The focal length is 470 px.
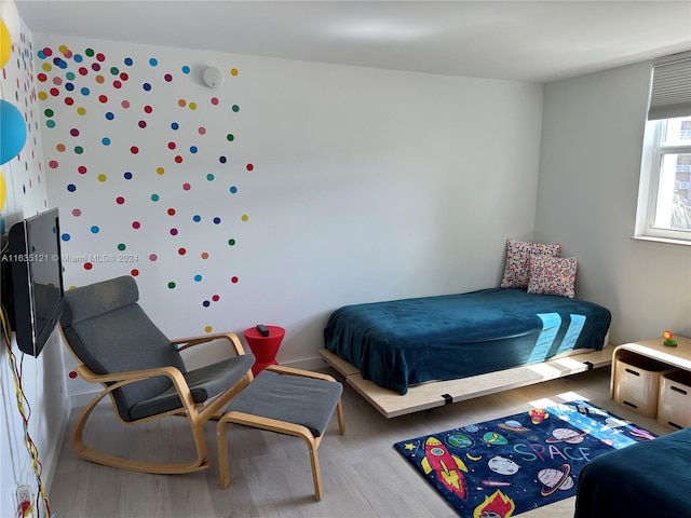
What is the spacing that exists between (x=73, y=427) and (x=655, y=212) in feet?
14.3

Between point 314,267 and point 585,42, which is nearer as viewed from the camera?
point 585,42

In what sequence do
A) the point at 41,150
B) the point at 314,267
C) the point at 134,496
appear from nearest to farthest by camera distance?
the point at 134,496 → the point at 41,150 → the point at 314,267

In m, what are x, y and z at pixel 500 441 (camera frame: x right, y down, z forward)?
(0.93, 1.10, 2.83)

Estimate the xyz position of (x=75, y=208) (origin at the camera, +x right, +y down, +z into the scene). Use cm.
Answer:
(-176, -33, 307)

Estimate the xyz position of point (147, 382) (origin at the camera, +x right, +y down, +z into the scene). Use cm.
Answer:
(-116, 72, 276)

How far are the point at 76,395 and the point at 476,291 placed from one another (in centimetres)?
334

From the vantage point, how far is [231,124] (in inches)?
133

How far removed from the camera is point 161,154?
127 inches

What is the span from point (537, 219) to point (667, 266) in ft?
4.34

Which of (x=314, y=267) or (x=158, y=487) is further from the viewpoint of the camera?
(x=314, y=267)

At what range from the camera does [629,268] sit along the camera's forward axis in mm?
3801

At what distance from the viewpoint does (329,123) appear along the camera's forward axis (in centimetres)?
368

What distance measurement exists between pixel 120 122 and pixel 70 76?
0.38 m

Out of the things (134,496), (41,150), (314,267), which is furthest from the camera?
(314,267)

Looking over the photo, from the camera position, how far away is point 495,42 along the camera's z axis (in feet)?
10.1

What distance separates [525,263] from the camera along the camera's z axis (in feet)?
14.6

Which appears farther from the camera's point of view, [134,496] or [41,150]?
[41,150]

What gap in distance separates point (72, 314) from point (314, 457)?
1490mm

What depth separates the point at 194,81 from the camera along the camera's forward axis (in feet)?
10.7

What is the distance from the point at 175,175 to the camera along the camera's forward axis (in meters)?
3.29

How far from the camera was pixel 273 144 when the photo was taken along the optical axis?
3.53m

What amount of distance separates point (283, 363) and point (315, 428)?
147 cm
